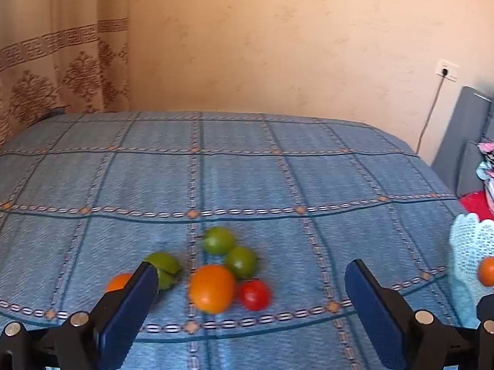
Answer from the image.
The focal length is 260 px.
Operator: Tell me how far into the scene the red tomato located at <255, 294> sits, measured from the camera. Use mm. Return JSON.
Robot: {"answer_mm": 203}
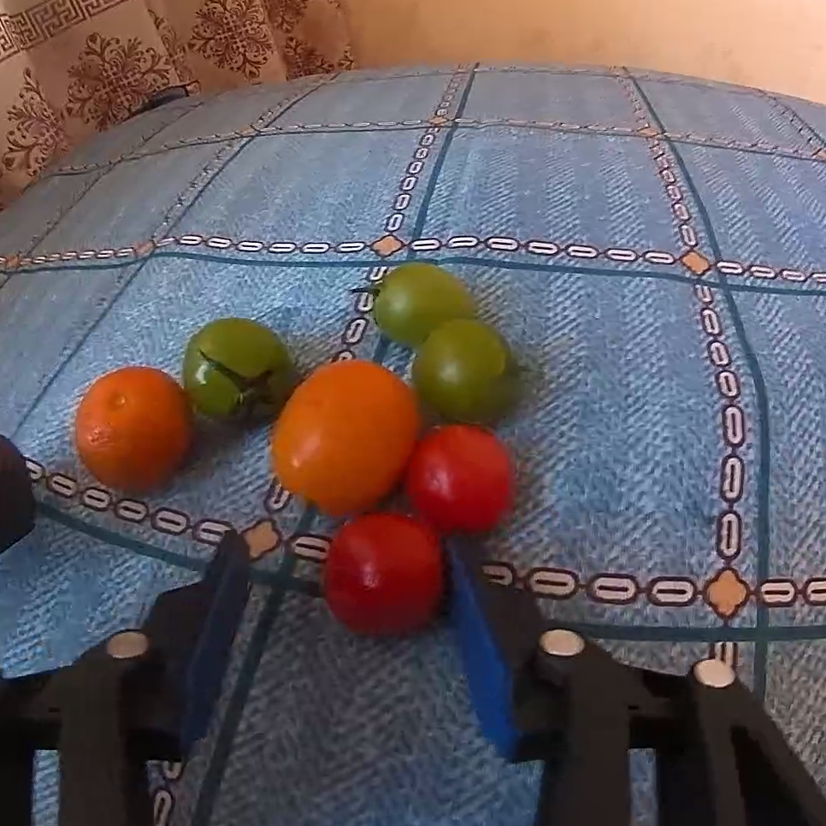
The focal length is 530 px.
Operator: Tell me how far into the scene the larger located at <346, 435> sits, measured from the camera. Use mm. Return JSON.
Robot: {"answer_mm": 125}
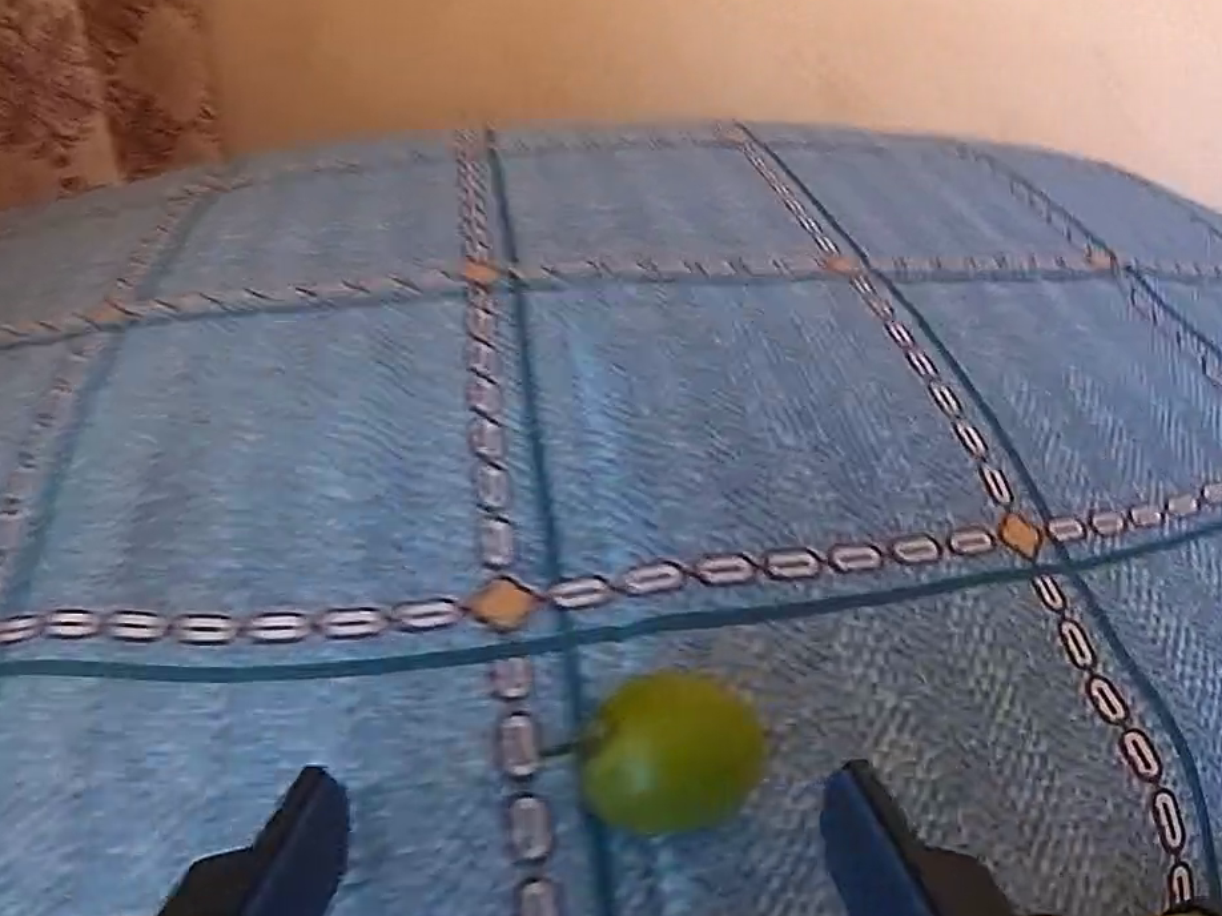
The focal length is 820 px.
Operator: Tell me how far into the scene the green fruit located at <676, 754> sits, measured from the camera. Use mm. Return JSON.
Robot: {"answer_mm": 125}
